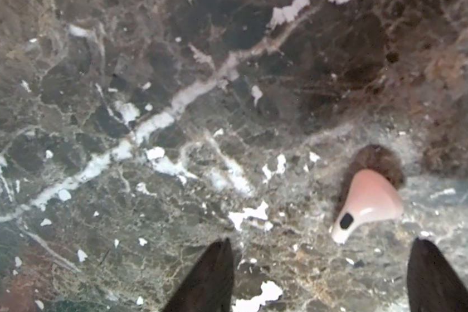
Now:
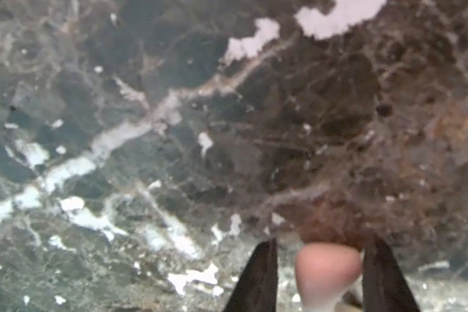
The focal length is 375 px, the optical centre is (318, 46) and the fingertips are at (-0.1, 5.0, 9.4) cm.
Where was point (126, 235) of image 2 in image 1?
[196, 179]
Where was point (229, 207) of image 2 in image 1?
[276, 149]
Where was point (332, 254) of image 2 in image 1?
[359, 186]
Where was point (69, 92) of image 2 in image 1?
[156, 59]
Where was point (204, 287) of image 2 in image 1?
[257, 223]
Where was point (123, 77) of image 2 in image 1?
[196, 44]
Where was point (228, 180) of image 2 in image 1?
[274, 125]
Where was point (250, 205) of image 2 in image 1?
[292, 146]
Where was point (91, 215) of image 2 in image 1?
[169, 162]
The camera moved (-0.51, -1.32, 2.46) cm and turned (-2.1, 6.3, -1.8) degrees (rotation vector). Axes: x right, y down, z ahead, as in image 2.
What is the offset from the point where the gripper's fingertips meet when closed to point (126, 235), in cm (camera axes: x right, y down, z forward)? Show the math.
Same point in image 1: (196, 179)
Lens distortion: small
With the camera's turn undone = (196, 179) rotated by (2.1, -6.3, 1.8) degrees = (146, 164)
Shift in y = 164 - 235 = -71 px
Pixels from centre = 164 - 46 = 118 px
Depth = (focal length * move down - pixels from centre * move ahead) / shift = (375 * (-1.32) - 118 * 2.46) / (-71) = (-495 - 290.28) / (-71) = -785.28 / (-71) = 11.1 cm
Right of the camera: about -5.7 cm
Down from the camera: about 5.2 cm
From the fingertips = (right, down, depth) - fingertips = (-5.7, 5.2, 11.1) - (-0.1, 5.0, 9.4) = (-5.6, 0.2, 1.7) cm
Would the fingertips close on that exact spot? no
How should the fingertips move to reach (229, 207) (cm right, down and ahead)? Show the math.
Same point in image 1: (276, 149)
Lens distortion: small
With the camera's turn undone = (276, 149) rotated by (2.1, -6.3, 1.8) degrees = (231, 134)
Shift in y = 134 - 207 = -73 px
Pixels from centre = 134 - 46 = 88 px
Depth = (focal length * move down - pixels from centre * move ahead) / shift = (375 * (-1.32) - 88 * 2.46) / (-73) = (-495 - 216.48) / (-73) = -711.48 / (-73) = 9.7 cm
Right of the camera: about -2.3 cm
Down from the camera: about 3.9 cm
From the fingertips = (right, down, depth) - fingertips = (-2.3, 3.9, 9.7) - (-0.1, 5.0, 9.4) = (-2.2, -1.1, 0.3) cm
Would the fingertips close on that exact spot? maybe
